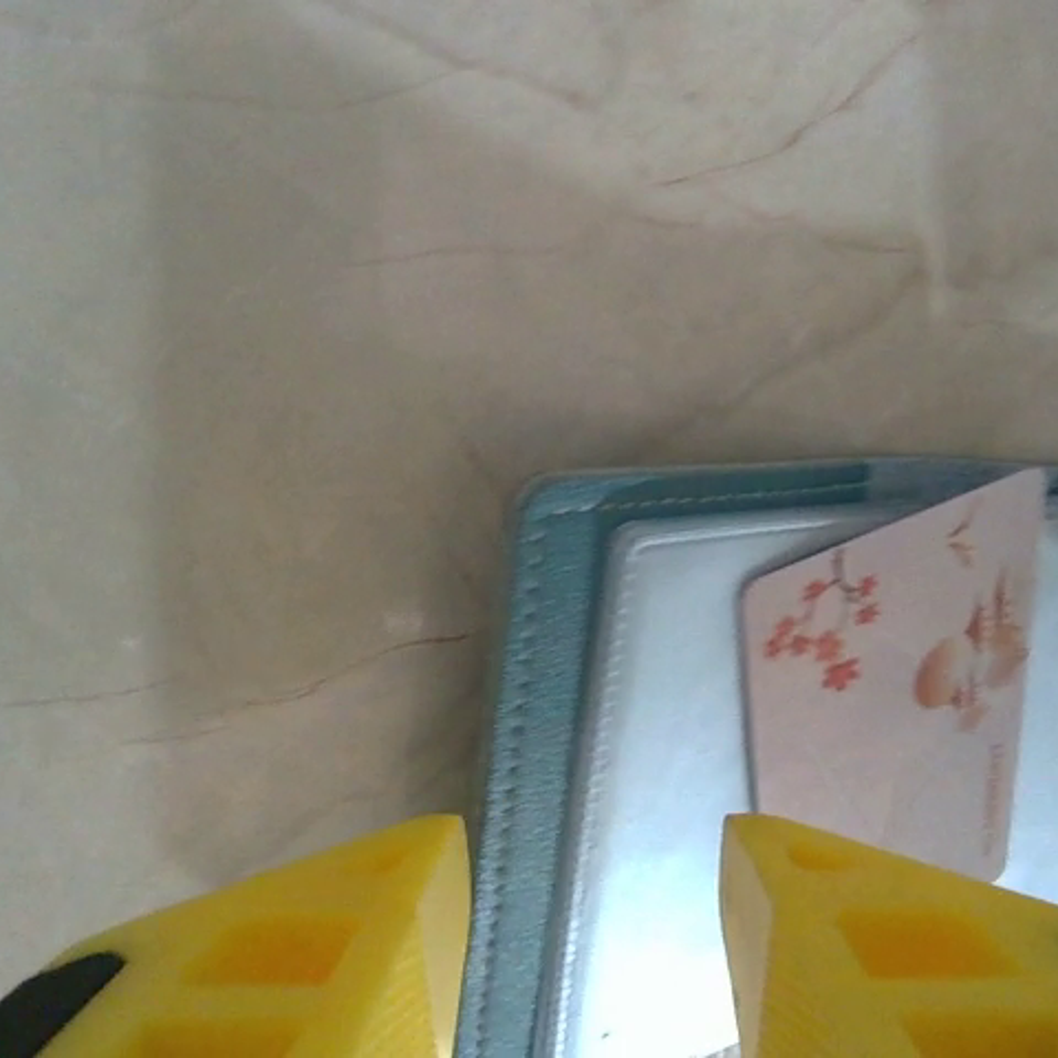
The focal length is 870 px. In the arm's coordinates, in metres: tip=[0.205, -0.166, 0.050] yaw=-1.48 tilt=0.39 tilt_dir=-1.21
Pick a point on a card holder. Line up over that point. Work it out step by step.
Card holder: at (571, 750)
Going straight down, the gripper lands at: (542, 770)
Gap right in the image ≈ 0.004 m
Gap up in the image ≈ 0.001 m
Image right, in the arm's axes = (cos(yaw), sin(yaw)) = (cos(-1.48), sin(-1.48)) = (0.091, -0.996)
Image up, in the arm's axes = (-sin(yaw), cos(yaw)) = (0.996, 0.091)
Move = gap right · image right + gap up · image up = 0.004 · (0.091, -0.996) + 0.001 · (0.996, 0.091) = (0.001, -0.004) m
New position = tip + move = (0.205, -0.166) + (0.001, -0.004) = (0.206, -0.170) m
Distance to move = √(0.001² + (-0.004)²) = 0.004 m
Lined up to begin with (within 0.02 m)? 0.004 < 0.02, so yes
